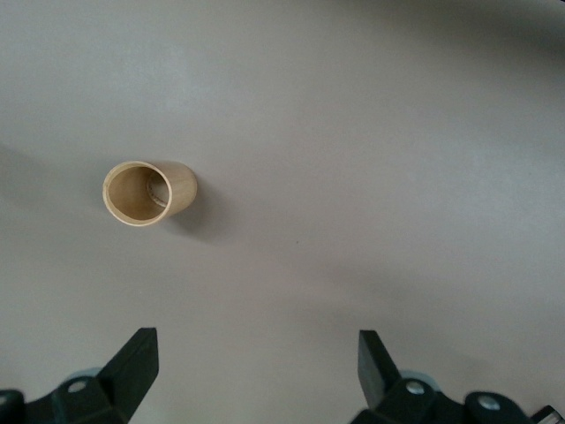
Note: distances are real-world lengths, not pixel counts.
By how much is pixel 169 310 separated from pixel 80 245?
0.590ft

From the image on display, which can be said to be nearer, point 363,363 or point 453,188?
point 363,363

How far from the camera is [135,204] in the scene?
0.486 metres

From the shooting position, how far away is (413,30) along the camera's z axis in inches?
19.83

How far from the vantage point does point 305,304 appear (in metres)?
0.571

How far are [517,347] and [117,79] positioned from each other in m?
0.791

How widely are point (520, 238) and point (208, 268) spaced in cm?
51.4

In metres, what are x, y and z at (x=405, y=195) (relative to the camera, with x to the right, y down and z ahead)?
(0.192, -0.028, 0.543)

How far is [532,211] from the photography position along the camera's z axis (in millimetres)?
548

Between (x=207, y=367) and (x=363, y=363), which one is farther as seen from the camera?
(x=207, y=367)

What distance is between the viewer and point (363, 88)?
51.7 cm

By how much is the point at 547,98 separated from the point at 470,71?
0.128 meters

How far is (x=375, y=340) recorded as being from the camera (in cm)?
13.5

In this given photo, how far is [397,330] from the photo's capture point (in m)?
0.580

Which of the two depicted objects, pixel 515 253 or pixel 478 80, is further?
pixel 515 253

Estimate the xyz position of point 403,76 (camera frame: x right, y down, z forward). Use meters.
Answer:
(0.180, -0.207, 0.514)

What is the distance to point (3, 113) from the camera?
0.519m

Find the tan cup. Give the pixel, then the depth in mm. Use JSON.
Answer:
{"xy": [148, 193], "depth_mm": 537}
